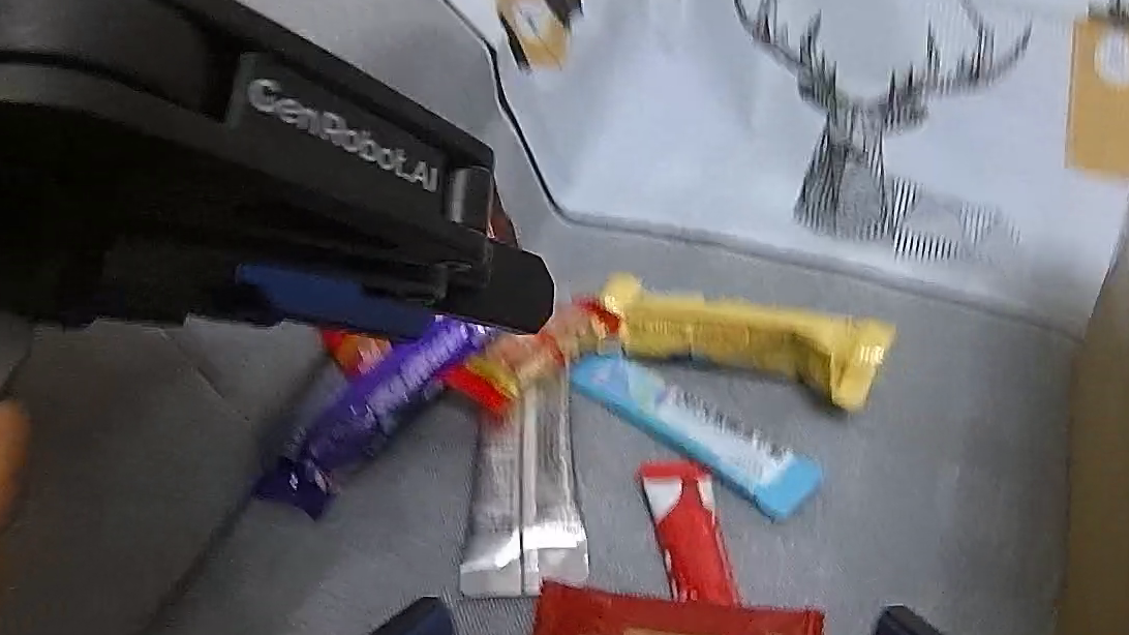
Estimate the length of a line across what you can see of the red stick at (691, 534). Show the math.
Physical size ≈ 2.1 cm
Opposite edges: (658, 543), (719, 528)
Apparent size = √((719 − 658)² + (543 − 528)²) = 63 px
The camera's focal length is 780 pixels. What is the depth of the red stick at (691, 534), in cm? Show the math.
Depth = focal length × physical size ÷ apparent size = 780 × 2.1 ÷ 63 = 26.0 cm
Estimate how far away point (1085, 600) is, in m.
0.210
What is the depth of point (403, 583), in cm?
24.7
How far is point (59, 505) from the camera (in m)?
0.182
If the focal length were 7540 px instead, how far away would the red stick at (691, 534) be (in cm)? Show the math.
Depth = focal length × physical size ÷ apparent size = 7540 × 2.1 ÷ 63 = 251.3 cm
